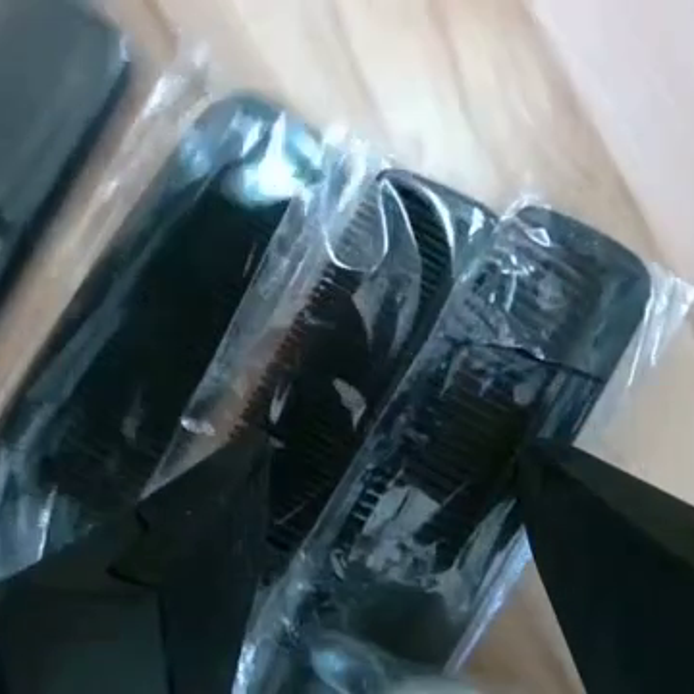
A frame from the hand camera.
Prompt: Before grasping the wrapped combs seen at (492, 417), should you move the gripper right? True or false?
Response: true

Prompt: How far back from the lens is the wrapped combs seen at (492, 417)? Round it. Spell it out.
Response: ten centimetres

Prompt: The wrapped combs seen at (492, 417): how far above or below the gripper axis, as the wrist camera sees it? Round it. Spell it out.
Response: up one centimetre

